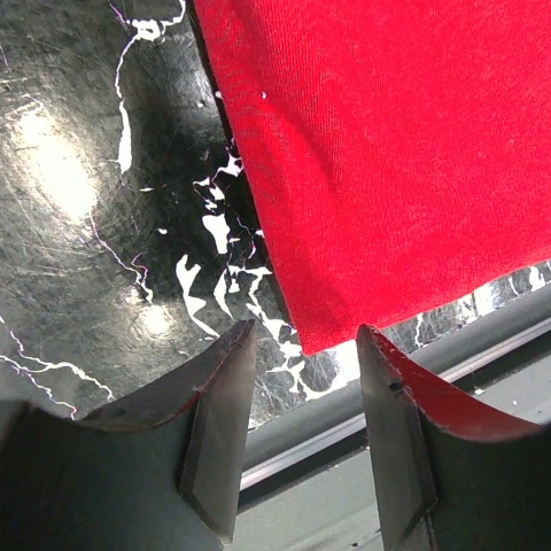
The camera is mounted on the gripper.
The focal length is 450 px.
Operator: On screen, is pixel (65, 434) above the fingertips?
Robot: no
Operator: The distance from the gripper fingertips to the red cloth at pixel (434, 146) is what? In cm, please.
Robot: 7.4
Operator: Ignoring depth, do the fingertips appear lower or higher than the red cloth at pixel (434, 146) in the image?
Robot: lower
